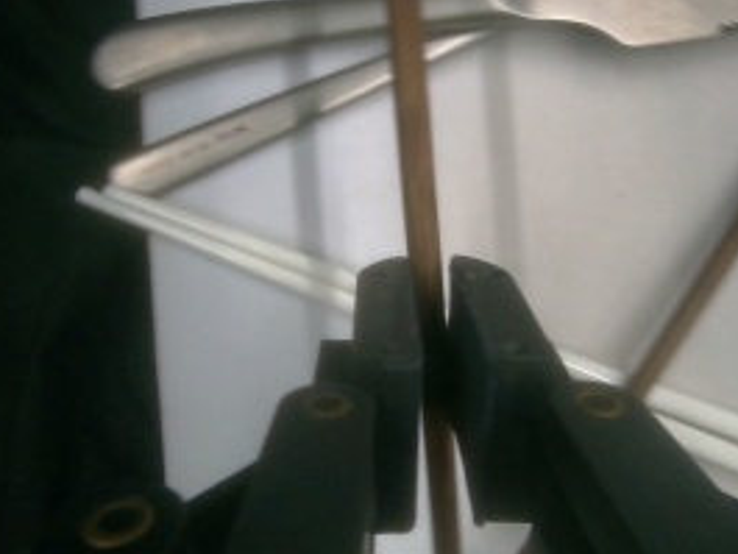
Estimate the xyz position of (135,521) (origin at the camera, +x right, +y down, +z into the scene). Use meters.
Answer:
(-0.022, 0.023, 0.057)

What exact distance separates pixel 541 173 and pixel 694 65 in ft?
0.181

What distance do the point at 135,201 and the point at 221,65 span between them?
4.2 cm

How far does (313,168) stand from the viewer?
16.4cm

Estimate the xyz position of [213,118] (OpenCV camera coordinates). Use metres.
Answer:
(-0.041, -0.042, 0.160)

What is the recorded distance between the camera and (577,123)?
16.8cm

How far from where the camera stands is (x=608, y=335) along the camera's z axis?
0.169 m

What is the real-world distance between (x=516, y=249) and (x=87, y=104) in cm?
15.2

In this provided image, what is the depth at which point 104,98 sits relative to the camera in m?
0.207

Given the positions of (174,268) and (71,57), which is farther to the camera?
(71,57)

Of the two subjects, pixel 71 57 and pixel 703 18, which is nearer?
pixel 703 18

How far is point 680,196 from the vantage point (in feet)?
0.557

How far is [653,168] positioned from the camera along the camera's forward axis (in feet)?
0.556

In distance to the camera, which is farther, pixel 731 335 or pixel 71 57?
pixel 71 57

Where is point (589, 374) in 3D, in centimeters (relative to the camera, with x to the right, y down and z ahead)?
(6.1, 2.7, 16.8)

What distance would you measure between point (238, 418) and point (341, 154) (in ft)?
0.250

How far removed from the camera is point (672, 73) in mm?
170

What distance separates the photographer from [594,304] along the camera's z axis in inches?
6.63

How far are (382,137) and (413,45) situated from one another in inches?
2.81

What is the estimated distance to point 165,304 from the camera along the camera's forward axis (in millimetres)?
161

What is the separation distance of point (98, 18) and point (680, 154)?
0.189 m
